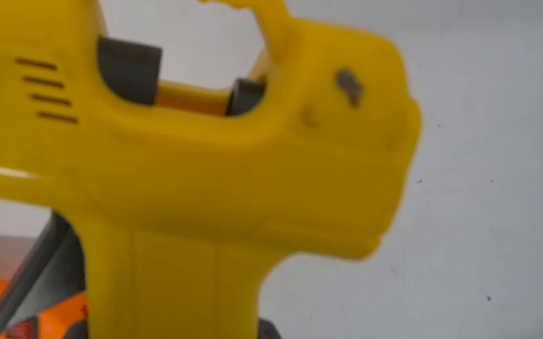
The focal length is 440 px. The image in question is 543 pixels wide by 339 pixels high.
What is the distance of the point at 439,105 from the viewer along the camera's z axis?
0.184 metres

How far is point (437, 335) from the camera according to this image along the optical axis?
0.197m

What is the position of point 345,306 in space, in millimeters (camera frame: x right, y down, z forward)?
(26, 49, 194)

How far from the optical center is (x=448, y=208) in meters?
0.189

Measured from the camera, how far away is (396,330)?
0.644 feet

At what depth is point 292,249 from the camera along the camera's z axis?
71 millimetres

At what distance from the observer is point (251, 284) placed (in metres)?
0.072

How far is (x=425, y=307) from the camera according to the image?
0.639 ft

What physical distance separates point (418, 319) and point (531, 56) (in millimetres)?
101

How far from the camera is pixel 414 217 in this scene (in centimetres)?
19.0

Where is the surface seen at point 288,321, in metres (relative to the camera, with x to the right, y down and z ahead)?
(0.004, 0.056, 0.195)

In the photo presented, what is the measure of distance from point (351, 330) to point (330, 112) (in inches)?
5.78

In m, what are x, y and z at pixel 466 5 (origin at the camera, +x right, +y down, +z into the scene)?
(0.071, -0.059, 0.179)

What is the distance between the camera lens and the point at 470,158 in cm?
18.7
